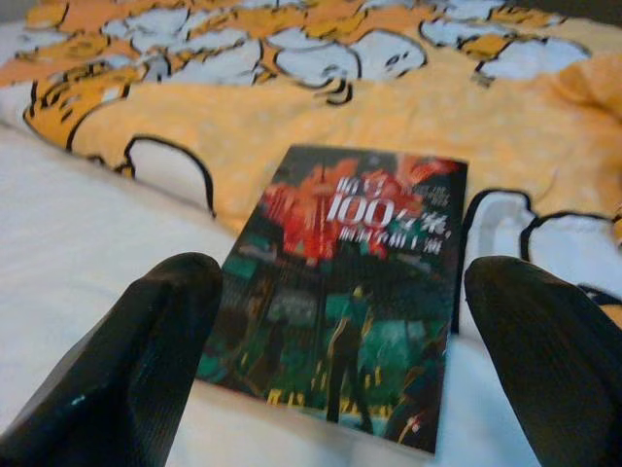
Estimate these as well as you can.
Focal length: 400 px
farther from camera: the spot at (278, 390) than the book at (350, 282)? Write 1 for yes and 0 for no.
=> 0
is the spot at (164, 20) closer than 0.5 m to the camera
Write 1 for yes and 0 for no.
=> 0
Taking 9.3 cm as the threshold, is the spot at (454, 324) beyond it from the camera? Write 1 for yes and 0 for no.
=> 1
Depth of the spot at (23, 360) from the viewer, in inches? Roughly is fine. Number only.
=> 9
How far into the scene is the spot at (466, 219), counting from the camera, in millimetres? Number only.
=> 260
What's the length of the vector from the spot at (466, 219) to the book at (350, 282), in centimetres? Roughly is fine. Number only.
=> 10
